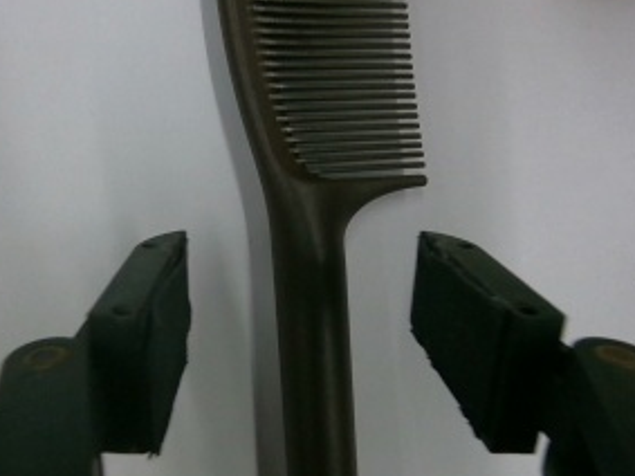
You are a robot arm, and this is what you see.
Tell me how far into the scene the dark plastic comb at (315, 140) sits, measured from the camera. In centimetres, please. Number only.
11
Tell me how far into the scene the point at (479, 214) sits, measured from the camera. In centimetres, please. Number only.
15
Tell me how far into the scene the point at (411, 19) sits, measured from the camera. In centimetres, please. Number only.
14
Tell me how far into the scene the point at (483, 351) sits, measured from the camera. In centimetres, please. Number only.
8
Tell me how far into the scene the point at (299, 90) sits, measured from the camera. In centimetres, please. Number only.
11
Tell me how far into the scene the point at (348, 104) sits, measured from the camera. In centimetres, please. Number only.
11
